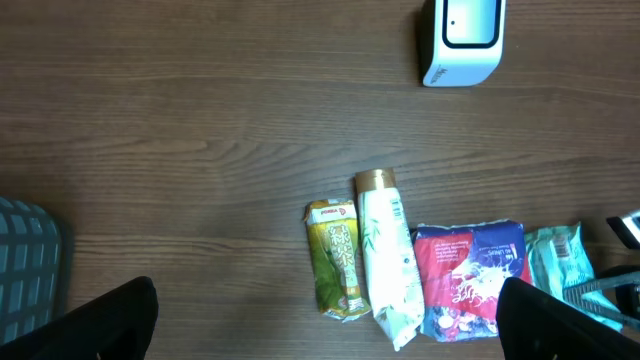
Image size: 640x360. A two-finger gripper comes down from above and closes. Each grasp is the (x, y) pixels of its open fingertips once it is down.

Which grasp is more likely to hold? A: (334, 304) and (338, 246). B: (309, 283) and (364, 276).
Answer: B

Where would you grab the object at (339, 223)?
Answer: [[308, 277], [364, 272]]

